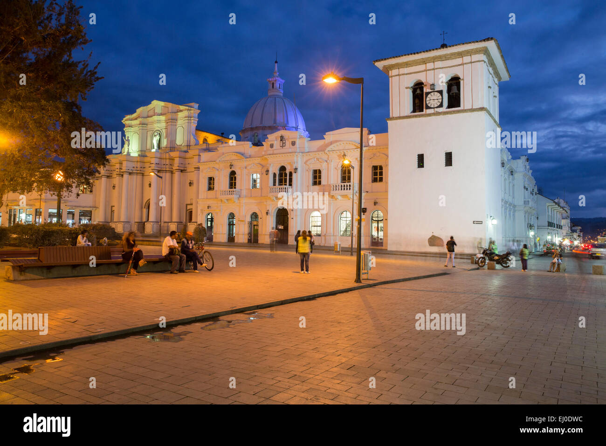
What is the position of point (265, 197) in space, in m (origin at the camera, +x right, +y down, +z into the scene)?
(-3.83, -2.67, 43.44)

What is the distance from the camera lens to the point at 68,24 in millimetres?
13555

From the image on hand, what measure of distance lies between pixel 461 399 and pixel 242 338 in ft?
11.4

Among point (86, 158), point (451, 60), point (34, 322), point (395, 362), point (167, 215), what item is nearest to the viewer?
point (395, 362)

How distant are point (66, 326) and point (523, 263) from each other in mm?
19664

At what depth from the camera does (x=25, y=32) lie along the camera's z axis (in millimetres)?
12336

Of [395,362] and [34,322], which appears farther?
[34,322]

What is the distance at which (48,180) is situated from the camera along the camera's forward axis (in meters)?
17.0

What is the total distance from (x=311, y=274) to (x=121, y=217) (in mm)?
46789

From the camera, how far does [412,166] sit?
33031mm

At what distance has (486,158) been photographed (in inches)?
1205

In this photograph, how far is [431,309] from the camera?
9.34 meters

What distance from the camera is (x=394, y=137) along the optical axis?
33.9m

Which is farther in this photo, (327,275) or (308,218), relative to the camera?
(308,218)

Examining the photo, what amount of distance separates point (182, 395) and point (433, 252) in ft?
96.0

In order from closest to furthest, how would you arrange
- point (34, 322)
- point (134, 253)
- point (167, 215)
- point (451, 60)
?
point (34, 322)
point (134, 253)
point (451, 60)
point (167, 215)

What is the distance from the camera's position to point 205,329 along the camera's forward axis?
719cm

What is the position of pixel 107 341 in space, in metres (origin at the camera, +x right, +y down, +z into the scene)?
(-2.91, 1.77, 6.26)

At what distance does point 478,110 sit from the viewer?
30.2 m

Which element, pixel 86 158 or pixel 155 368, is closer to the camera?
pixel 155 368

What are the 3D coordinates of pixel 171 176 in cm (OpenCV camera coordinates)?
(-1725, -608, 5506)
